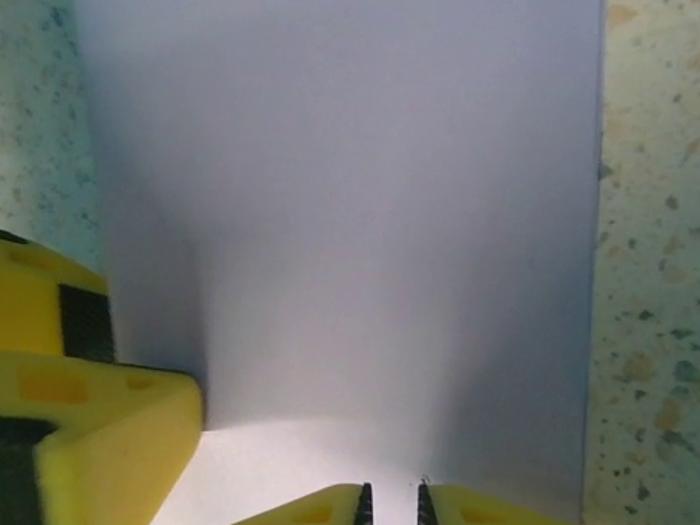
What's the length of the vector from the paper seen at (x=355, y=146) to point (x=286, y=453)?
6.1 centimeters
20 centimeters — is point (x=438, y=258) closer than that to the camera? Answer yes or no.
yes
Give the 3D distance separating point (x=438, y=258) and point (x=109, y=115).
8.6 centimeters
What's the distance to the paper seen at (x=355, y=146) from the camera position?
9.8 centimeters
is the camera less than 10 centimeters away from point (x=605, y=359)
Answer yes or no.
yes
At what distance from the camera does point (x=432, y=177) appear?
9.1 centimeters
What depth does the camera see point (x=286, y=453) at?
11.8 centimeters
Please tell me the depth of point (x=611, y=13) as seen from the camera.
7.3 centimeters
